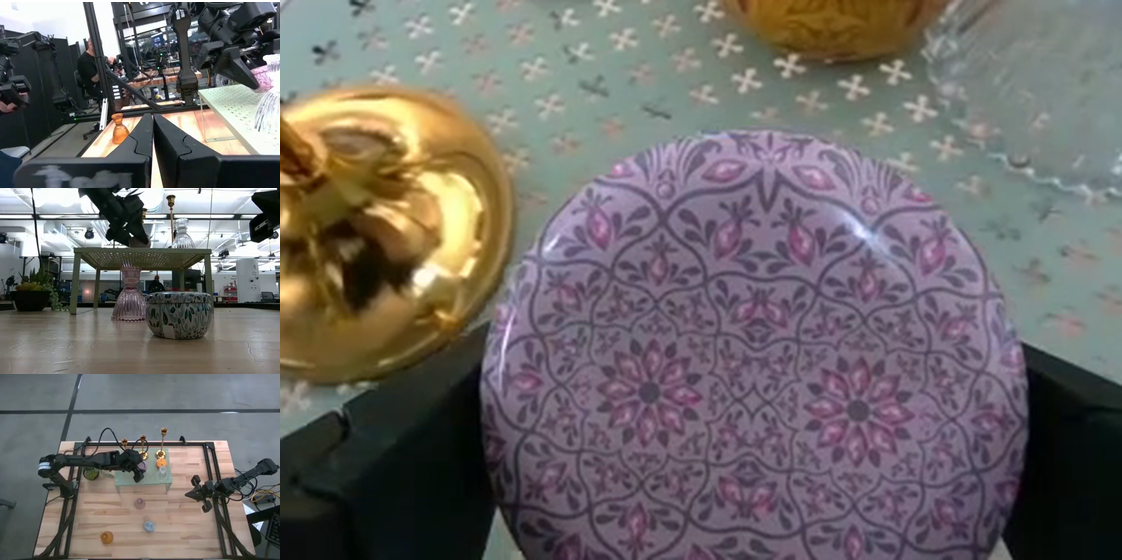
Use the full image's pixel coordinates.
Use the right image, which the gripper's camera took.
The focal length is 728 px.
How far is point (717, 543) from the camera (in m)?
0.077
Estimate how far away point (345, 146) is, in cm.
13.9
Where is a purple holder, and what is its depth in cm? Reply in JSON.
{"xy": [758, 375], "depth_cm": 7.8}
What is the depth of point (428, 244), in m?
0.137
